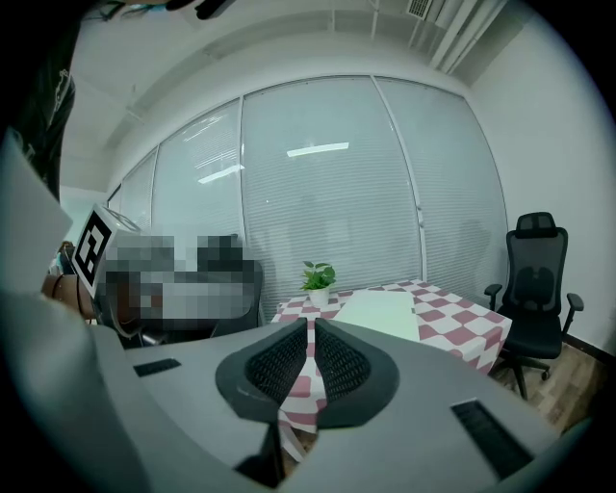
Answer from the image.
Can you tell how far pixel column 376, row 218 is from the camera?
[A] 48.0 inches
[B] 32.6 inches
[C] 22.1 inches
=> [B]
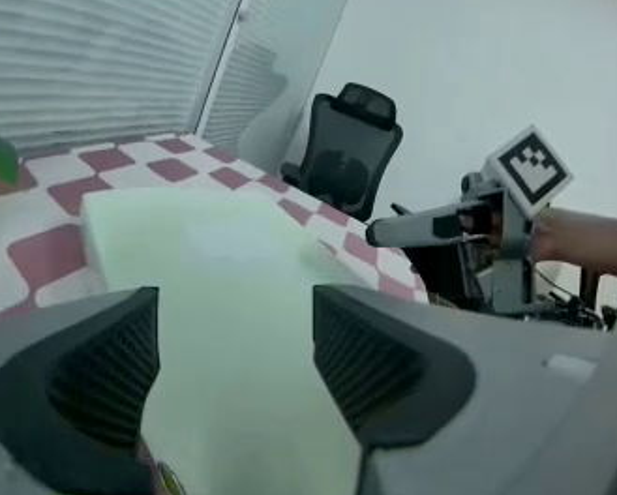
Can you tell how far pixel column 240, row 126 is from the camera?
[A] 37.1 inches
[B] 79.0 inches
[C] 54.2 inches
=> [A]
